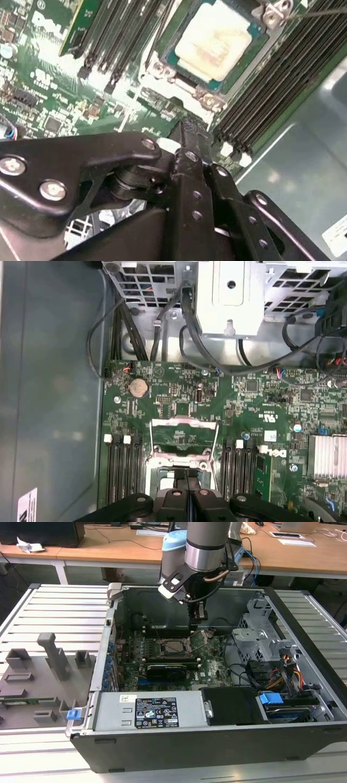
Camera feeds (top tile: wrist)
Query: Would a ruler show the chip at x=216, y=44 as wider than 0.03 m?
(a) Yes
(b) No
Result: a
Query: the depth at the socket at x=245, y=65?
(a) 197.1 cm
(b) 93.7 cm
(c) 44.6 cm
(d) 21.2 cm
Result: d
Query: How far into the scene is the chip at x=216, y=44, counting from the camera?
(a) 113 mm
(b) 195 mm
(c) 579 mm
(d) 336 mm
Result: b
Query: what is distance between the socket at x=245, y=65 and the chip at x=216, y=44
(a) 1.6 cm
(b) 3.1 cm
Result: b
